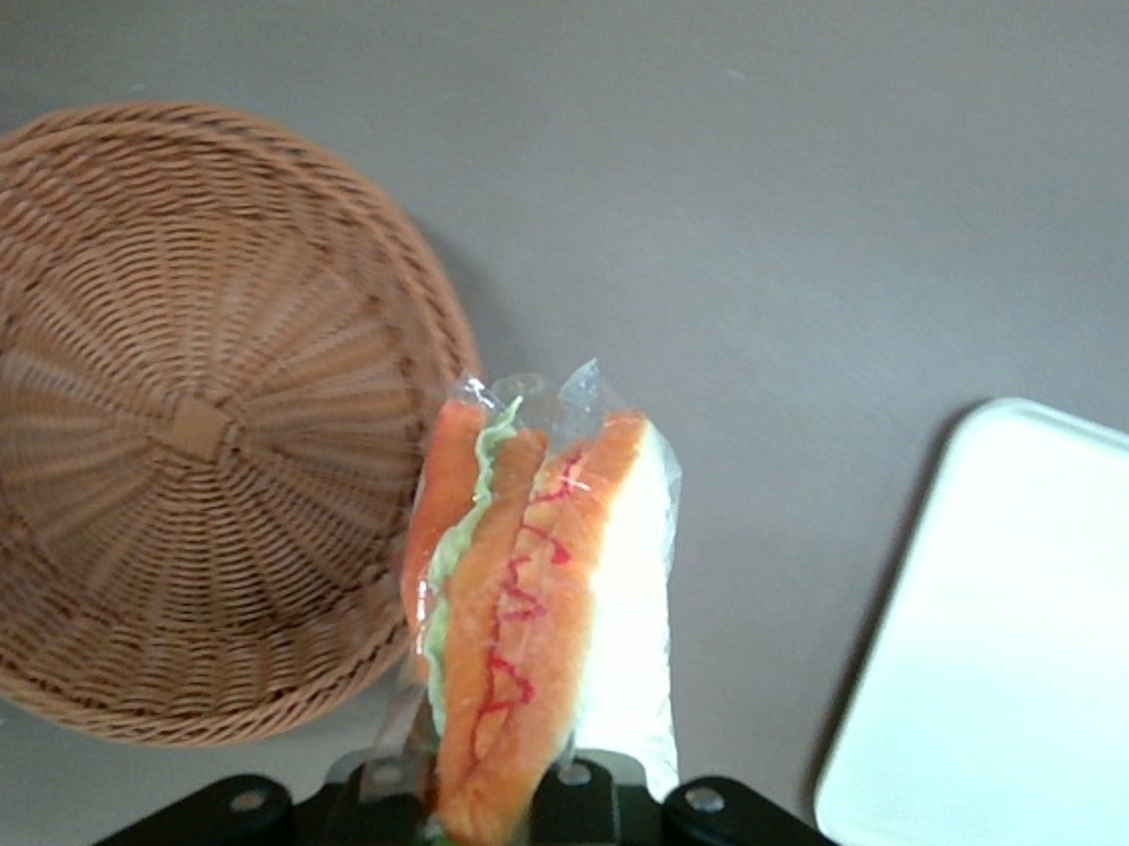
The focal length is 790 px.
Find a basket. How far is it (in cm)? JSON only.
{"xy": [156, 414], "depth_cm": 38.9}
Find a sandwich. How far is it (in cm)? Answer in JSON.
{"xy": [528, 604], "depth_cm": 13.3}
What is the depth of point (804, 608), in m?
0.423
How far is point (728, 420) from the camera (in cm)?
41.2
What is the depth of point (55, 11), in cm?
38.5
